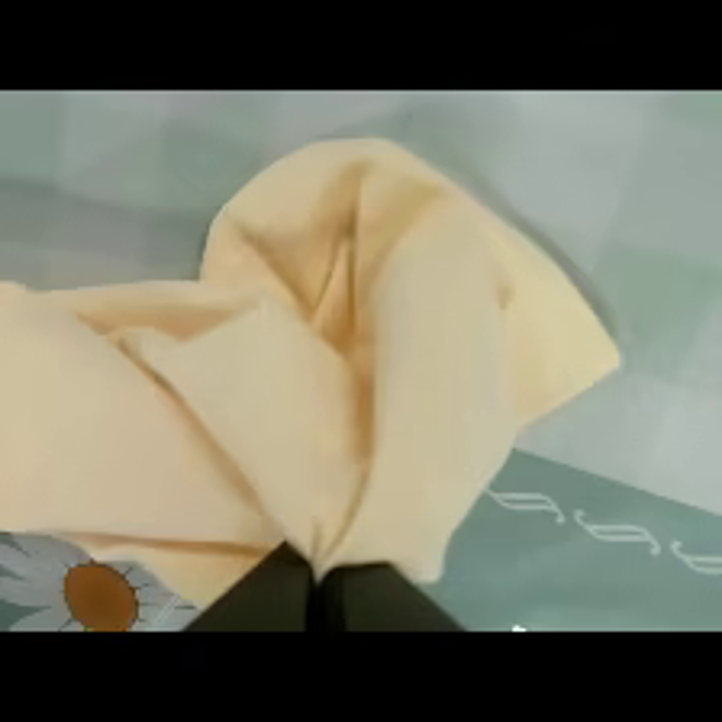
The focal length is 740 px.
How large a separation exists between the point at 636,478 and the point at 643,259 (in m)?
0.082

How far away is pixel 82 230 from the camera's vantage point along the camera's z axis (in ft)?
0.974

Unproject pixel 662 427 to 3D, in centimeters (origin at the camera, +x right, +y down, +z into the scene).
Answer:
(12.6, 0.9, 26.8)

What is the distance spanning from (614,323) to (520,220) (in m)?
0.049

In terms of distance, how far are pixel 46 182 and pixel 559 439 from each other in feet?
0.734

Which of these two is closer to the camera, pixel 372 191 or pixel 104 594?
pixel 372 191

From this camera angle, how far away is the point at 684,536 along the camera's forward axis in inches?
10.97

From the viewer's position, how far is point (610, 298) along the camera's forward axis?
25.7 centimetres

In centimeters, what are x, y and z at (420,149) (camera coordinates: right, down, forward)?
(3.7, -8.7, 25.5)

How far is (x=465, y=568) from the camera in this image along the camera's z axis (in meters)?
0.303

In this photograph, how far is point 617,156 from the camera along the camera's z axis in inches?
9.60

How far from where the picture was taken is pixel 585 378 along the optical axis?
0.256 metres

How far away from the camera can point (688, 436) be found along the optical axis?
0.267m

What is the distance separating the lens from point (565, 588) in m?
0.295

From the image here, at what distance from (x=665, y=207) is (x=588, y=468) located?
9.7cm

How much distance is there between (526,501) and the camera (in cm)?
28.7

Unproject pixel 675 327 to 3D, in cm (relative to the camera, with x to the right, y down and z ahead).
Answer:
(12.5, -2.6, 25.6)

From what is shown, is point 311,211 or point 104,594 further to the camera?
point 104,594

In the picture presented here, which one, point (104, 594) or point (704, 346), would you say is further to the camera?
point (104, 594)

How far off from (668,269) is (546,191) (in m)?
0.049

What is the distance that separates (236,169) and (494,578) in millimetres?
190
